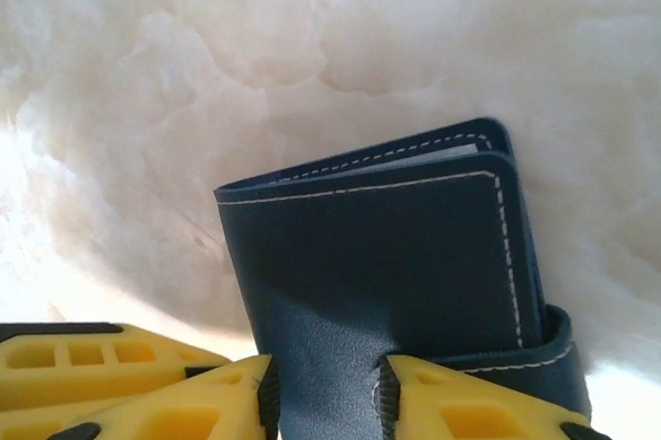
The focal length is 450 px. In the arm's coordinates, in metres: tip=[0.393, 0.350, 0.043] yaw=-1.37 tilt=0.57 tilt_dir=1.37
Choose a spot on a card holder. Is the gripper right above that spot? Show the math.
Card holder: at (371, 252)
Going straight down, the gripper lands at: (355, 351)
Error right in the image ≈ 0.004 m
Error up in the image ≈ 0.026 m
Image right, in the arm's axes = (cos(yaw), sin(yaw)) = (cos(-1.37), sin(-1.37)) = (0.199, -0.980)
Image up, in the arm's axes = (-sin(yaw), cos(yaw)) = (0.980, 0.199)
Move = error right × image right + error up × image up = 0.004 × (0.199, -0.980) + 0.026 × (0.980, 0.199) = (0.026, 0.001) m
Goal = tip + move = (0.393, 0.350) + (0.026, 0.001) = (0.419, 0.351) m
Distance to move = √(0.026² + 0.001²) = 0.026 m
Lined up (within 0.02 m)? 0.026 ≥ 0.02, so no
